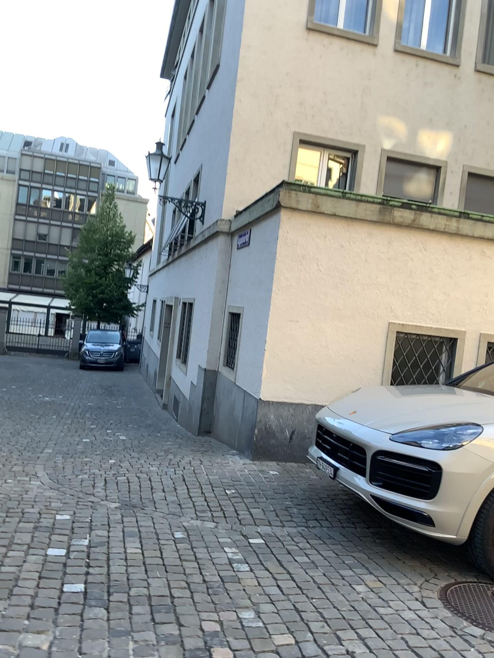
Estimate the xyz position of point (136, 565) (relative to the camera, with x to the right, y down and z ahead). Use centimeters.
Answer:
(-66, 147, 331)

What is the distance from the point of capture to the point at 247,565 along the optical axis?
346cm

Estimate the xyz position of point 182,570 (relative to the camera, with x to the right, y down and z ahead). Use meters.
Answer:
(-0.38, 1.50, 3.31)

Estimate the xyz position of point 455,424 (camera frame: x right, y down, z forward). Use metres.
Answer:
(1.46, 0.72, 3.82)

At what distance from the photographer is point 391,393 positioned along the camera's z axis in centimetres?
464

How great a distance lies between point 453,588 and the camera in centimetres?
338

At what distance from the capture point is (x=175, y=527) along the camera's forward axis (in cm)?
403

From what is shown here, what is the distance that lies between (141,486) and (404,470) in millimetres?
2456

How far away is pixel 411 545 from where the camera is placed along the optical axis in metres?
4.06

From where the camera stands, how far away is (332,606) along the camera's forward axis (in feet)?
9.86

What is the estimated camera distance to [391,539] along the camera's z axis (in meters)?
4.16

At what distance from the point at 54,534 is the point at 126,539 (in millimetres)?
477

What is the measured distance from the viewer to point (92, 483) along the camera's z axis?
16.2ft

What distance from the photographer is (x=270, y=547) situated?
381cm
